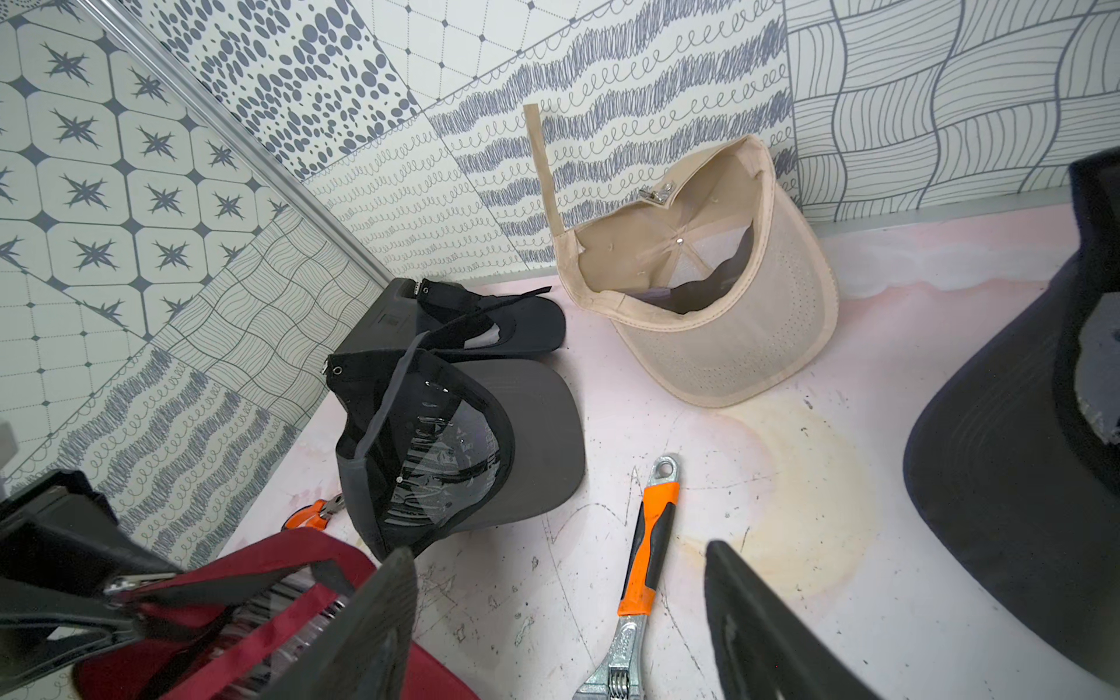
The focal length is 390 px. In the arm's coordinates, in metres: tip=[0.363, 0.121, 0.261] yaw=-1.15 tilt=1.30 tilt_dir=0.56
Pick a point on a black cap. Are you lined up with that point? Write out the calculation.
Black cap: at (1009, 465)
Going straight down, the gripper lands at: (733, 699)
Gap right in the image ≈ 0.181 m
Gap up in the image ≈ 0.080 m
Image right, in the arm's axes = (cos(yaw), sin(yaw)) = (cos(-1.15), sin(-1.15)) = (0.408, -0.913)
Image up, in the arm's axes = (-sin(yaw), cos(yaw)) = (0.913, 0.408)
Move = gap right × image right + gap up × image up = 0.181 × (0.408, -0.913) + 0.080 × (0.913, 0.408) = (0.147, -0.133) m
Goal = tip + move = (0.363, 0.121) + (0.147, -0.133) = (0.510, -0.012) m
Distance to move = √(0.147² + (-0.133)²) = 0.198 m
Lined up (within 0.02 m)? 0.198 ≥ 0.02, so no
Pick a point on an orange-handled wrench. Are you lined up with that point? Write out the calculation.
Orange-handled wrench: at (616, 679)
Going straight down, the gripper lands at: (733, 699)
Gap right in the image ≈ -0.073 m
Gap up in the image ≈ 0.012 m
Image right, in the arm's axes = (cos(yaw), sin(yaw)) = (cos(-1.15), sin(-1.15)) = (0.408, -0.913)
Image up, in the arm's axes = (-sin(yaw), cos(yaw)) = (0.913, 0.408)
Move = gap right × image right + gap up × image up = -0.073 × (0.408, -0.913) + 0.012 × (0.913, 0.408) = (-0.019, 0.072) m
Goal = tip + move = (0.363, 0.121) + (-0.019, 0.072) = (0.344, 0.193) m
Distance to move = √((-0.019)² + 0.072²) = 0.074 m
Lined up (within 0.02 m)? 0.074 ≥ 0.02, so no
